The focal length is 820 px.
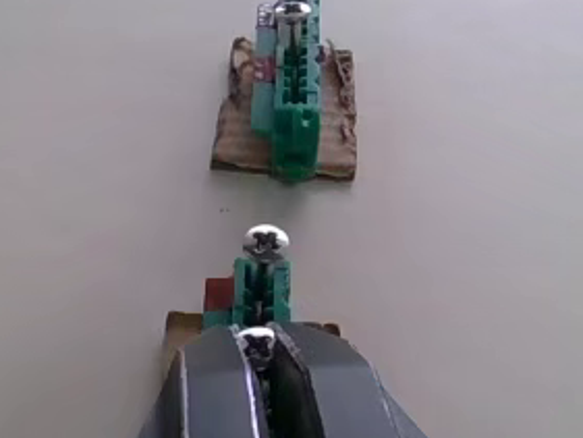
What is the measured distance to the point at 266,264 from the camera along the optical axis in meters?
0.117

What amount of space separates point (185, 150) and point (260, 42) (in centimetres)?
2.8

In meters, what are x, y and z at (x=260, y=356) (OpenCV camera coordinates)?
(-0.004, 0.016, 0.093)

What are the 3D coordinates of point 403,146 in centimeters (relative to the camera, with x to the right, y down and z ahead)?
(2.2, -1.4, 16.9)

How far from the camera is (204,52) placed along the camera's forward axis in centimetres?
18.6

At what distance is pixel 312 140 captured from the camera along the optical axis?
15.0 centimetres

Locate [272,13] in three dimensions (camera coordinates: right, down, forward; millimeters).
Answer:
(-4, -42, 172)

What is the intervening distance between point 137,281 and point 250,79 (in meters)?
0.057

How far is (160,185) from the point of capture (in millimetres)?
156

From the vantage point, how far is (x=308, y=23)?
166mm

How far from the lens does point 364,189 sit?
160 mm

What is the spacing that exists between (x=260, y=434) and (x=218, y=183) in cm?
9.1

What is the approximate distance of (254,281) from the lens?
0.385ft

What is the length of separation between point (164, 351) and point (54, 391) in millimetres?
19

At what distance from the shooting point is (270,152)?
163 mm

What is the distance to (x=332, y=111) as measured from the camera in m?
0.171

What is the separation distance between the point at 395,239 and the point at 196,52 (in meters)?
0.067

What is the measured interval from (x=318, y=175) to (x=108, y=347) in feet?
0.184
